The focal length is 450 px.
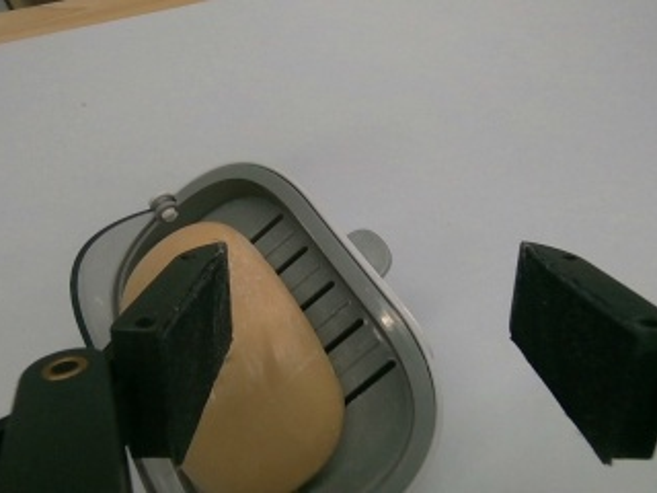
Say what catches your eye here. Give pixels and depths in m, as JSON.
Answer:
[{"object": "grey soap dish", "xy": [403, 350], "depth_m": 0.140}]

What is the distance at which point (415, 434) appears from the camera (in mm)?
131

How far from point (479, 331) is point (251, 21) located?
252mm

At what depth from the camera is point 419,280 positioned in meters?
0.206

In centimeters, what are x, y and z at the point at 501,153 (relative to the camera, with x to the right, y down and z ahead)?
(9.8, -5.3, 25.3)

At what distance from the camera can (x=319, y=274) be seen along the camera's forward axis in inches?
6.27

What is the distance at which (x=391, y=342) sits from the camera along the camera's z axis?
0.142 metres

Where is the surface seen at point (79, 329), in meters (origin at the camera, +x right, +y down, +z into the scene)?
(-0.104, 0.035, 0.184)

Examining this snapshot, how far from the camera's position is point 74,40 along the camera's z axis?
0.936ft

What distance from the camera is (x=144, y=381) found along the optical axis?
6.6 cm

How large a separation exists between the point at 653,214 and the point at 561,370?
0.670 feet

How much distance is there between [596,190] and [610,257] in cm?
4.3

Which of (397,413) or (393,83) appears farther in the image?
(393,83)

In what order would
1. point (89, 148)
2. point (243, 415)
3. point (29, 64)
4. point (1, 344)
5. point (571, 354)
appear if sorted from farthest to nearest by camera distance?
point (29, 64) > point (89, 148) > point (1, 344) > point (243, 415) > point (571, 354)

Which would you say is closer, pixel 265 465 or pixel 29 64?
pixel 265 465

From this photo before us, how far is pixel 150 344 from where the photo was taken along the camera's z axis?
0.065 m

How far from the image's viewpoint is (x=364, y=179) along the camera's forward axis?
236mm

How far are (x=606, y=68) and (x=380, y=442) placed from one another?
0.300 m
